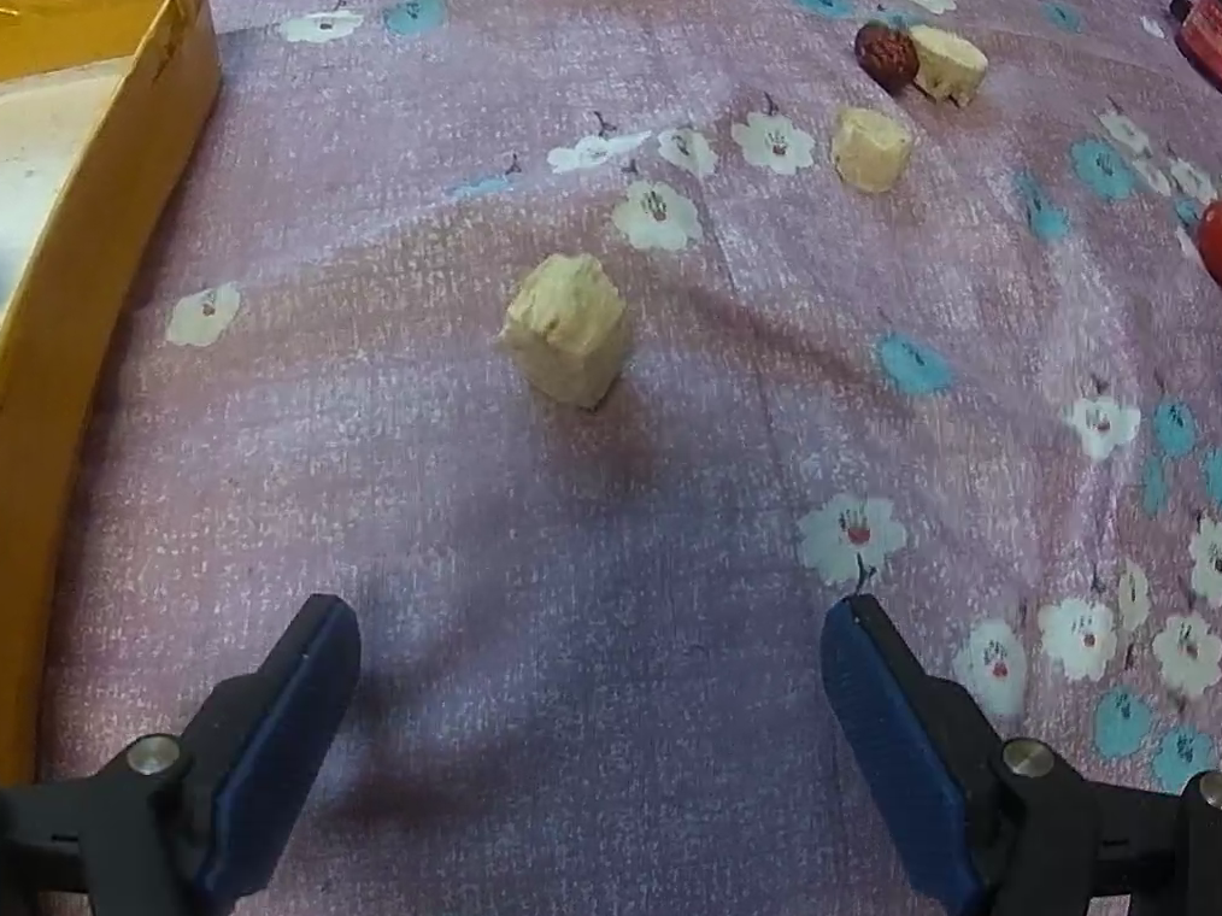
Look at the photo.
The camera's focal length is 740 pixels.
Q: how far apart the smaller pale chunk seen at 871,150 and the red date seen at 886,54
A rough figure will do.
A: 44 millimeters
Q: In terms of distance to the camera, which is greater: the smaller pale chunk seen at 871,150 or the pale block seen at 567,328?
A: the smaller pale chunk
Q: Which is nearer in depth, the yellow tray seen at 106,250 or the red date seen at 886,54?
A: the yellow tray
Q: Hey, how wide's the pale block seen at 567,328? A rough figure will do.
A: 24 millimeters
